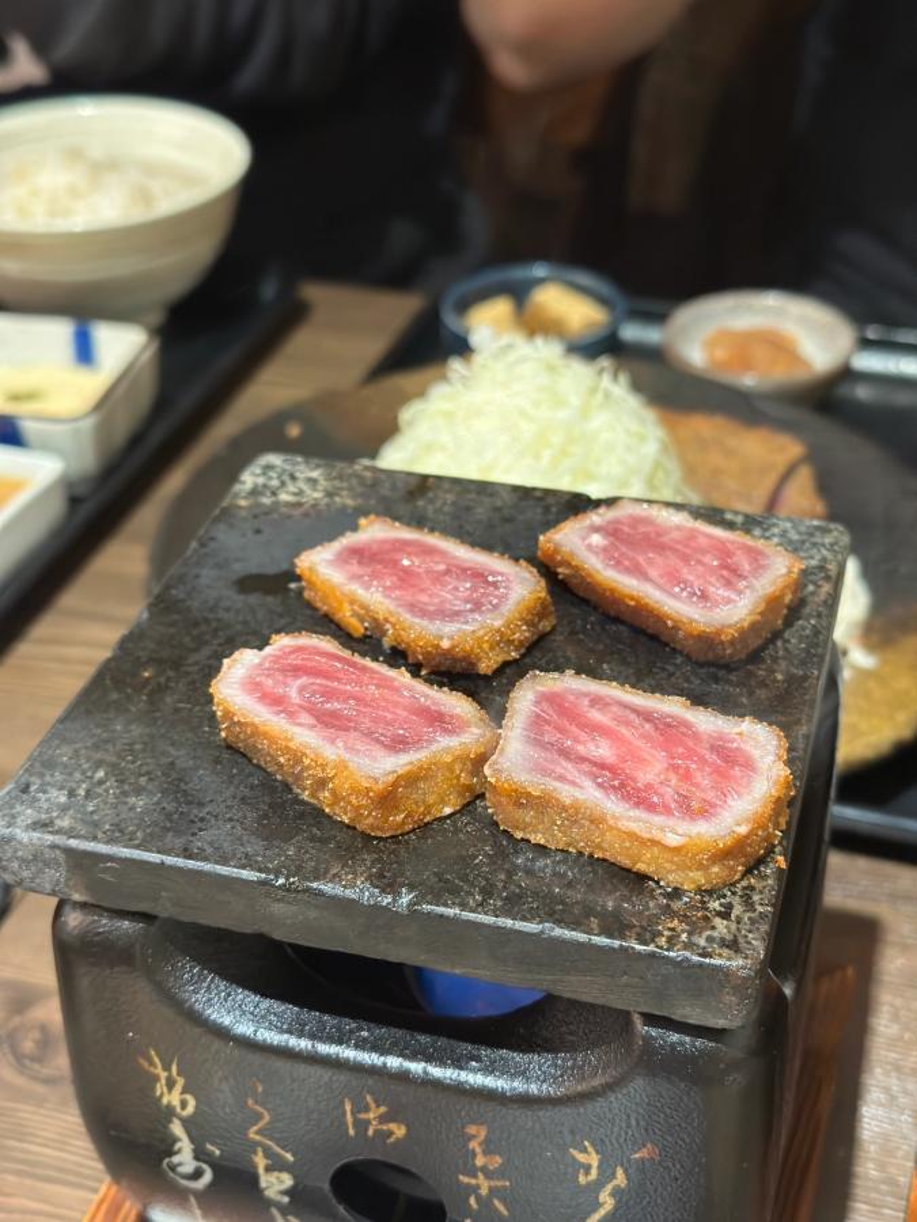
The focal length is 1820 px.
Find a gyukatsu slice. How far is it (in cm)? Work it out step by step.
Pixel: (637, 780)
Opposite edges: (499, 747), (784, 815)
Size in the image = sqrt((784 - 499)^2 + (815 - 747)^2) = 293 px
Real size ≈ 6.2 cm
Distance = focal length * real size / size in the image = 1820 * 6.2 / 293 = 38.5 cm
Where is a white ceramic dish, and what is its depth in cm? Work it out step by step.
Pixel: (764, 311)
Opposite edges: (663, 327), (855, 346)
Size in the image = sqrt((855 - 663)^2 + (346 - 327)^2) = 193 px
Real size ≈ 8.9 cm
Distance = focal length * real size / size in the image = 1820 * 8.9 / 193 = 83.9 cm
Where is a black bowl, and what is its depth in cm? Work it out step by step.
Pixel: (520, 291)
Opposite edges: (440, 299), (626, 303)
Size in the image = sqrt((626 - 440)^2 + (303 - 299)^2) = 186 px
Real size ≈ 8.5 cm
Distance = focal length * real size / size in the image = 1820 * 8.5 / 186 = 83.2 cm
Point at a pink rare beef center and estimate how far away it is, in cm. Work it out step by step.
Pixel: (633, 755)
Opposite edges: (525, 725), (750, 785)
Size in the image = sqrt((750 - 525)^2 + (785 - 725)^2) = 233 px
Real size ≈ 5.0 cm
Distance = focal length * real size / size in the image = 1820 * 5.0 / 233 = 39.1 cm
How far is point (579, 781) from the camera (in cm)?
38.2
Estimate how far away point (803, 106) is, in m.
1.057
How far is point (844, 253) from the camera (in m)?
1.093
